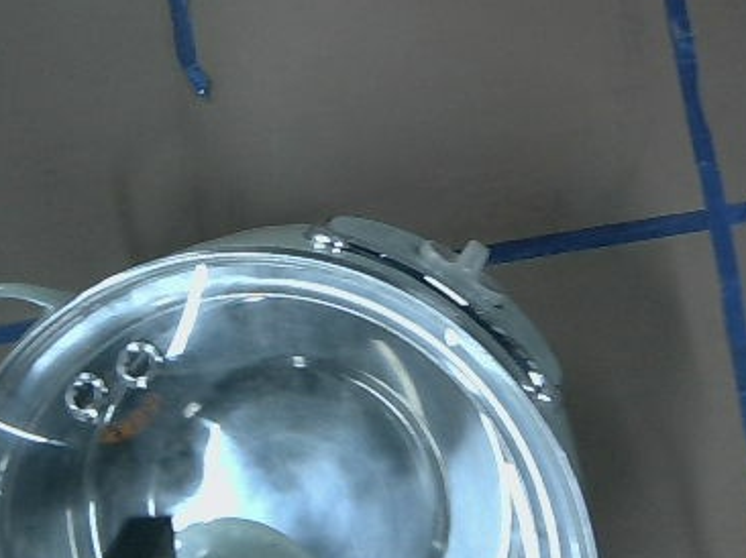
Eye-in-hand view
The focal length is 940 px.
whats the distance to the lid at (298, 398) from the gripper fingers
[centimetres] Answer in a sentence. The lid at (298, 398) lies roughly 27.6 centimetres from the fingertips.
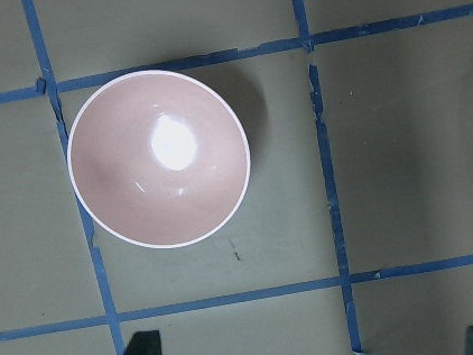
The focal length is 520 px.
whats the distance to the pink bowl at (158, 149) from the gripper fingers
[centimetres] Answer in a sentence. The pink bowl at (158, 149) lies roughly 34.8 centimetres from the fingertips.
